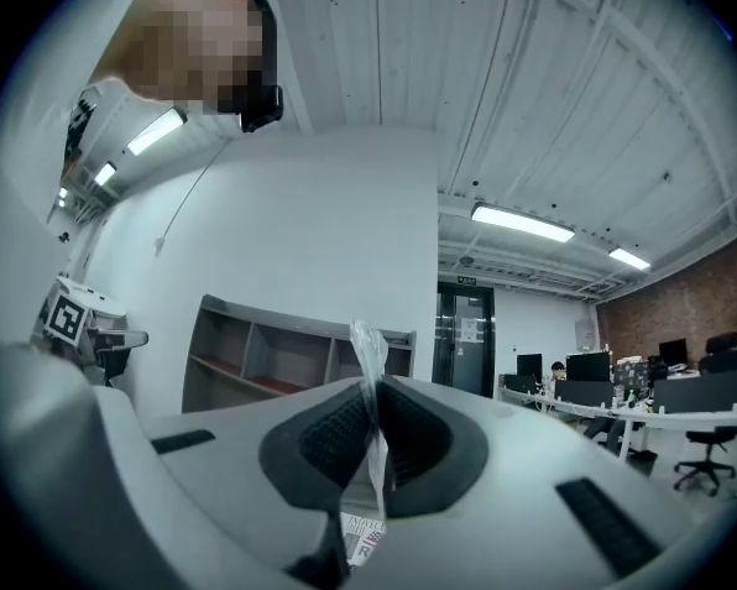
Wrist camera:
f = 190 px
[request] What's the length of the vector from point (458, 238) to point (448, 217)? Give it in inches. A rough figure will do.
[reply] ~18 inches.
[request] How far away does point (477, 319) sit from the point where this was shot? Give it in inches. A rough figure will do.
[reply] ~132 inches.
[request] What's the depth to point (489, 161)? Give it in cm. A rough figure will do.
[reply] ~130 centimetres.
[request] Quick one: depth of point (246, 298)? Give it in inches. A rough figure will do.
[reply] ~31 inches.
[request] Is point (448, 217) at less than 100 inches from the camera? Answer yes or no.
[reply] Yes.
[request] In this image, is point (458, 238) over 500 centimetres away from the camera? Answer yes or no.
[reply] No.
